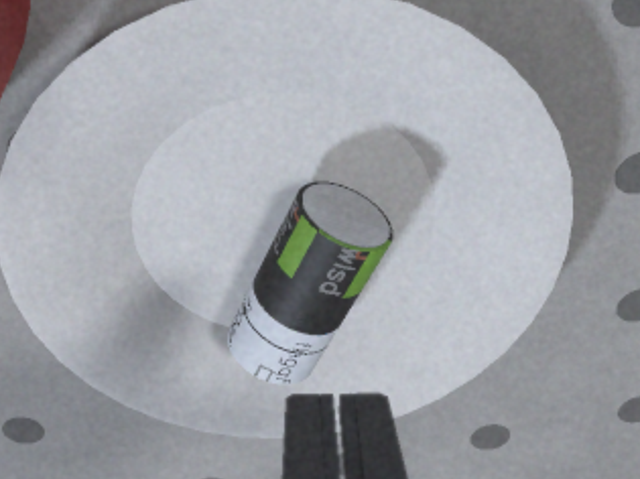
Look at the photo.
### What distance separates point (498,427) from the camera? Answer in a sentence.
As far as I can tell, point (498,427) is 11.5 in from the camera.

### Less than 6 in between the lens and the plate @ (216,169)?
No

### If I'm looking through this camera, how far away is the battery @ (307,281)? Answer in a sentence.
The image puts the battery @ (307,281) at a depth of 8.1 in.

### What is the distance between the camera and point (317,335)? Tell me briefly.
Point (317,335) sits 8.6 in from the camera.

